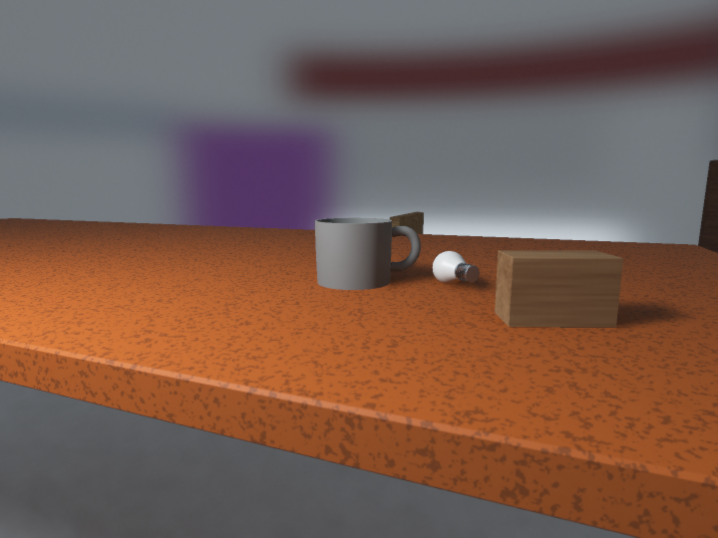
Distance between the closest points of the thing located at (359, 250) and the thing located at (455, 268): 16 mm
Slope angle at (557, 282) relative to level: 90 deg
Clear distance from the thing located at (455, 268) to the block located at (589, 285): 70 mm
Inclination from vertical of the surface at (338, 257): 1 deg
